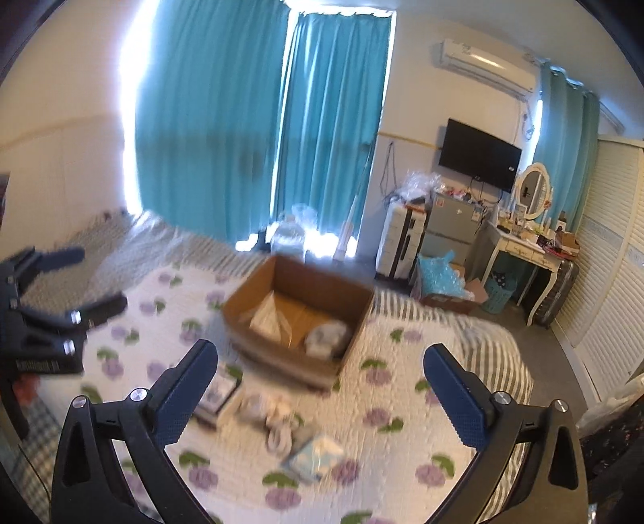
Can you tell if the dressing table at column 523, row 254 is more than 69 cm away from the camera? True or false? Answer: True.
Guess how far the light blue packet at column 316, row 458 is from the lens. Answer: About 26.8 cm.
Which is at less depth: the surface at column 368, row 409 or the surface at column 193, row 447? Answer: Looks like the surface at column 193, row 447.
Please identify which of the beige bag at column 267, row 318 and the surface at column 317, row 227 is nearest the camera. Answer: The nearer one is the beige bag at column 267, row 318.
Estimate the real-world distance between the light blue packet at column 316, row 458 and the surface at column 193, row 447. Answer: It comes to 17.8 cm.
